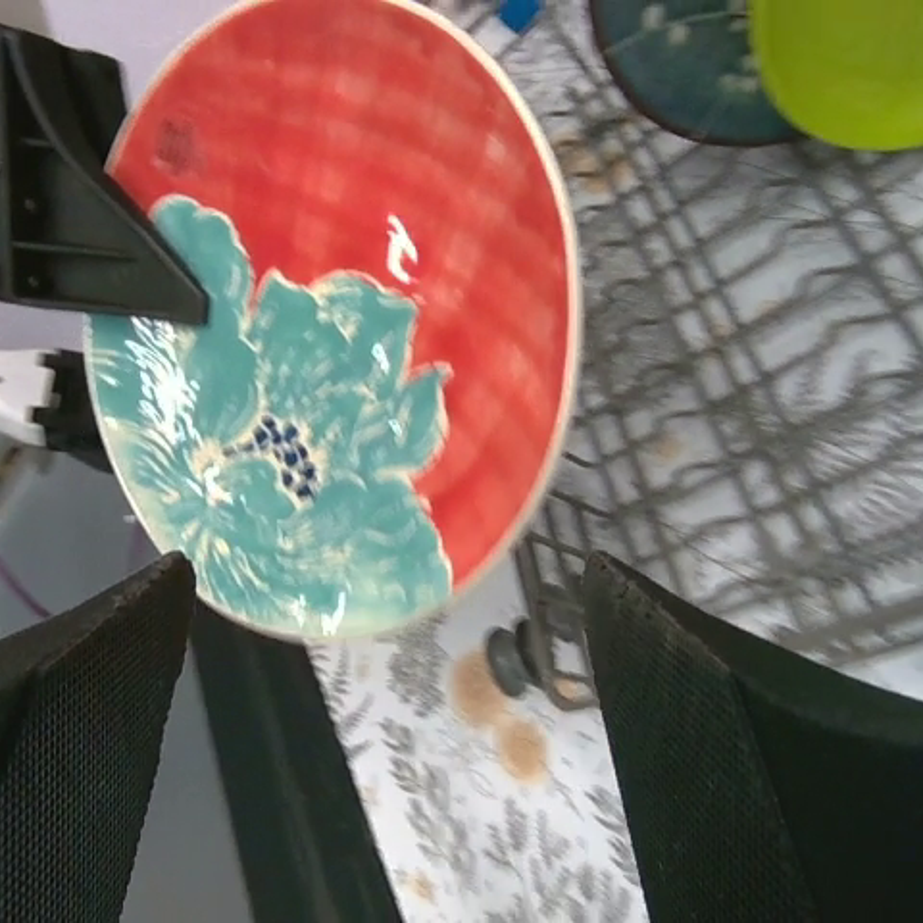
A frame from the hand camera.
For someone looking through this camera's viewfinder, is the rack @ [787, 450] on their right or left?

right

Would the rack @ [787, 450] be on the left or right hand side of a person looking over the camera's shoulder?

right

